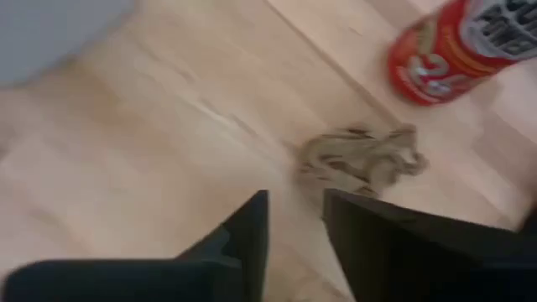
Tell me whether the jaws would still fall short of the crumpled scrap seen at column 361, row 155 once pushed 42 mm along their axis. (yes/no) Yes.
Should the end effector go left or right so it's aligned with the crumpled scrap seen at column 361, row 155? Right.
